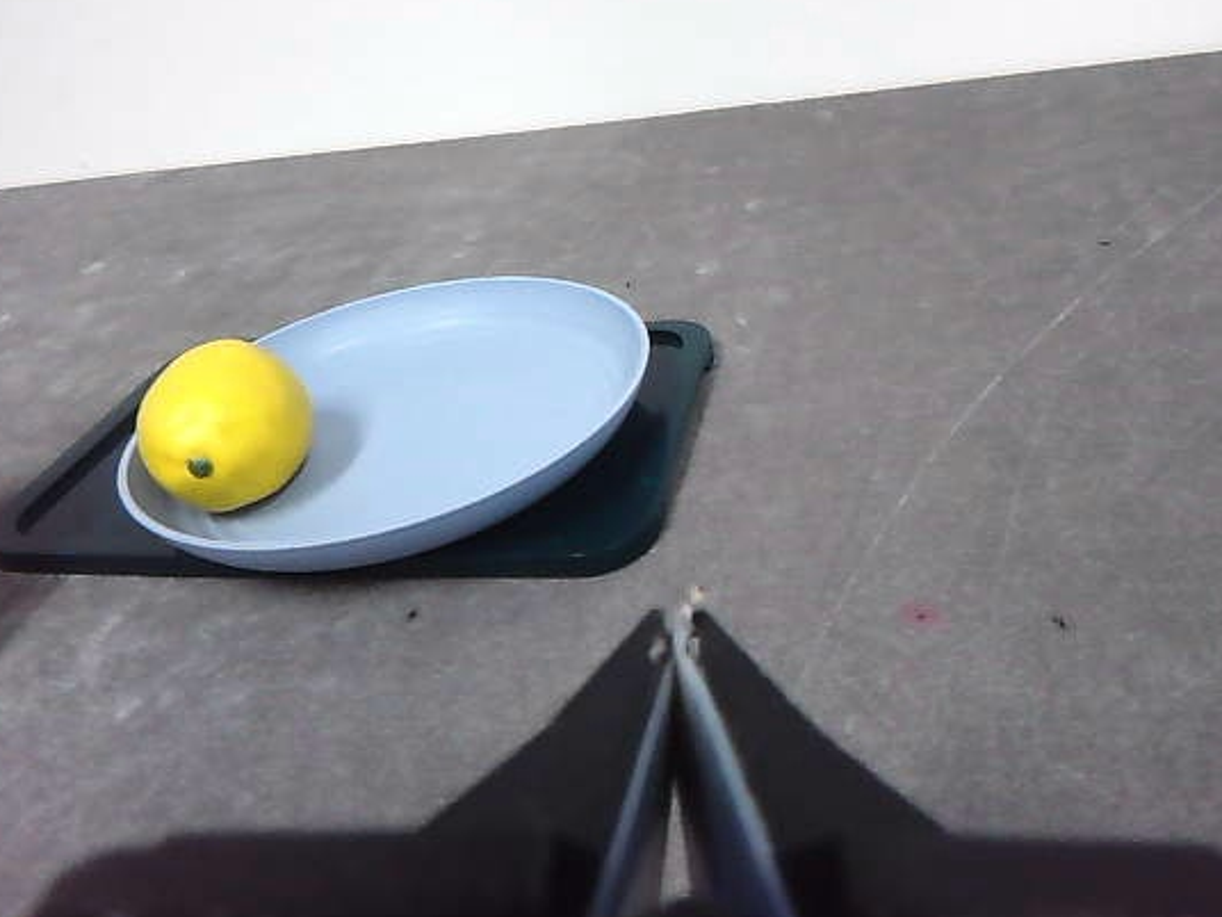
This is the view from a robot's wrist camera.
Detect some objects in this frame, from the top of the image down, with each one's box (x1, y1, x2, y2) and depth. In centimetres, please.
light blue plate: [116, 278, 650, 573]; 41.4 cm
yellow lemon: [135, 340, 312, 513]; 34.9 cm

